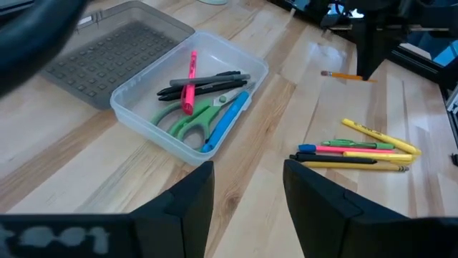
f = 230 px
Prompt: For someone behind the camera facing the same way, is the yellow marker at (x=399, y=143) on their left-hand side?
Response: no

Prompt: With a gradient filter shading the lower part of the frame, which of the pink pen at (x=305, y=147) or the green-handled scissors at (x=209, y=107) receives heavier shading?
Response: the pink pen

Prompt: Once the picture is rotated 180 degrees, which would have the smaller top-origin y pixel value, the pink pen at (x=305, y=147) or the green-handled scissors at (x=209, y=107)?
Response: the pink pen

